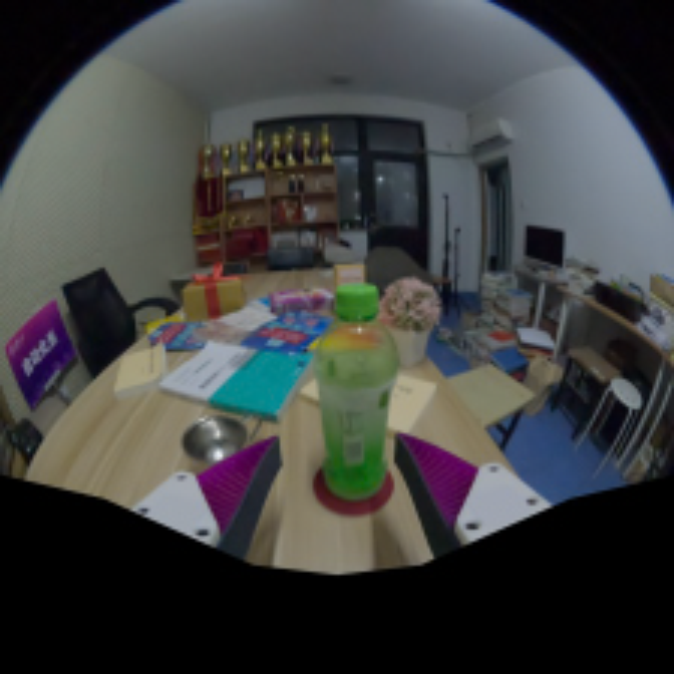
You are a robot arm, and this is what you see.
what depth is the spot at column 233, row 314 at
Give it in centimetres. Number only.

73.7

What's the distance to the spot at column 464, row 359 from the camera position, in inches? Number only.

80.2

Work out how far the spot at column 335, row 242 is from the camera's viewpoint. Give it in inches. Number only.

119.7

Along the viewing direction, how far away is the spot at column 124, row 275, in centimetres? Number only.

158.5

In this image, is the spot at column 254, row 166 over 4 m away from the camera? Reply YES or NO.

NO

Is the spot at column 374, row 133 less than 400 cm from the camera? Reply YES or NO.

YES

